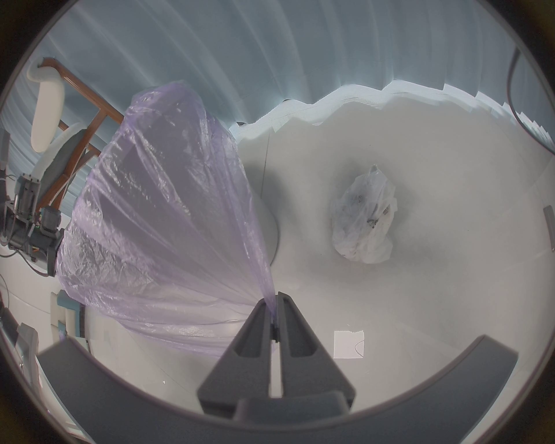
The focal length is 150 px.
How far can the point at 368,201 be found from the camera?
0.144 metres

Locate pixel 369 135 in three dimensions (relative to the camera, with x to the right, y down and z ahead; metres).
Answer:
(0.209, -0.194, 0.275)

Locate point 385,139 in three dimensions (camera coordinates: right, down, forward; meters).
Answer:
(0.236, -0.179, 0.254)

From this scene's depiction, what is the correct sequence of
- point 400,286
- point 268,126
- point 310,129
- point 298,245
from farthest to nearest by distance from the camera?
point 268,126, point 310,129, point 298,245, point 400,286

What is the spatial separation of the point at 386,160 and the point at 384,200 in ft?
0.584

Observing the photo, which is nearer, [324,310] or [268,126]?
[324,310]

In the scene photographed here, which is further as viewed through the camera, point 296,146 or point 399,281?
point 296,146

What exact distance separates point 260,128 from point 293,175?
0.965 ft

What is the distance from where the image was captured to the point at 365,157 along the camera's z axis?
258 mm

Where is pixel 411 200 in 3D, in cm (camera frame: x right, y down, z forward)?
(21.6, -3.5, 18.9)

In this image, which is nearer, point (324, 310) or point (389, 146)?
point (324, 310)

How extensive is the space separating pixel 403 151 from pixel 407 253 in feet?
0.673

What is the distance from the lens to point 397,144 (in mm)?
238

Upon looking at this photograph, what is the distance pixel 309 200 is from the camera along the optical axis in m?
0.268

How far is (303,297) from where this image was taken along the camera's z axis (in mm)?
201

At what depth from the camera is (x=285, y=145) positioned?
36.9cm

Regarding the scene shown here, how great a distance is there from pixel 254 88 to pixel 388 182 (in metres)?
0.458

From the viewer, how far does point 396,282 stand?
157mm

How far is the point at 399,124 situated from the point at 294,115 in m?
0.314

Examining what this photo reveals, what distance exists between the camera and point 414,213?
0.589 feet

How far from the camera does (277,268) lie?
0.238 m

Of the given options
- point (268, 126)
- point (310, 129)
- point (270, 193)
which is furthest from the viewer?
point (268, 126)

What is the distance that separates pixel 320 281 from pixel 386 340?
123mm
